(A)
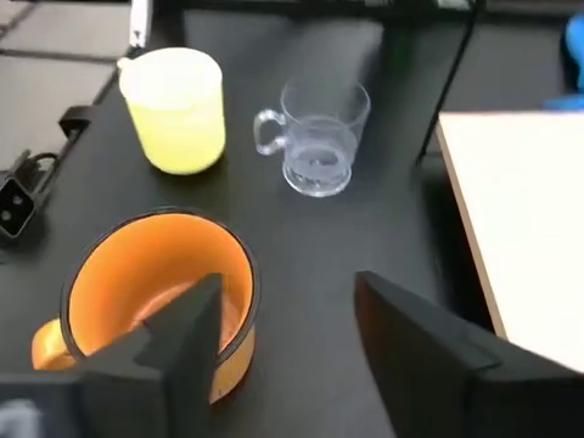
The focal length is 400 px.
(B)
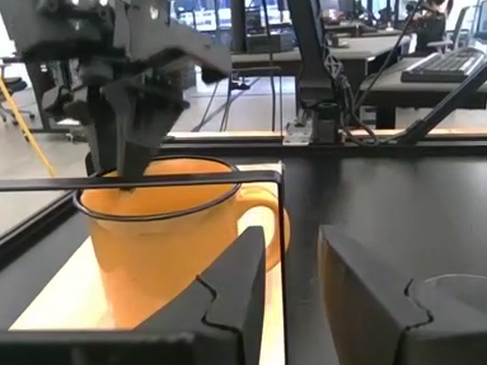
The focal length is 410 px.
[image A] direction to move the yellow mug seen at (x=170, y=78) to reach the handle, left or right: right
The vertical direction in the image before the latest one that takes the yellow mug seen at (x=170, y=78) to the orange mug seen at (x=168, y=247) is down.
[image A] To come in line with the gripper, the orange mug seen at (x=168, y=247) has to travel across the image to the right.
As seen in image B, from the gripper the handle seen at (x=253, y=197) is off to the left.
